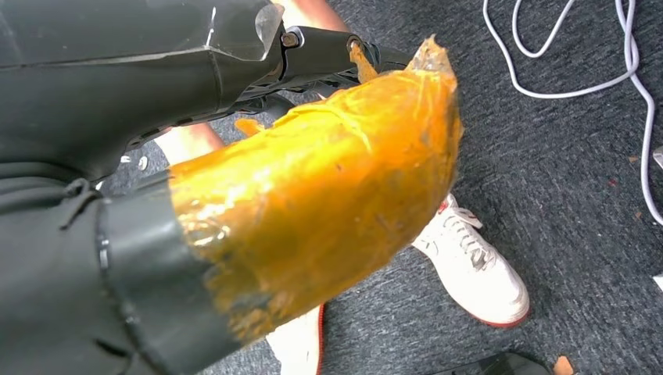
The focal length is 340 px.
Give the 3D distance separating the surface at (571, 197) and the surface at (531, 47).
10.8 inches
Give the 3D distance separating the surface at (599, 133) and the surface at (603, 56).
5.2 inches
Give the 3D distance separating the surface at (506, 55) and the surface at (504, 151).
7.2 inches
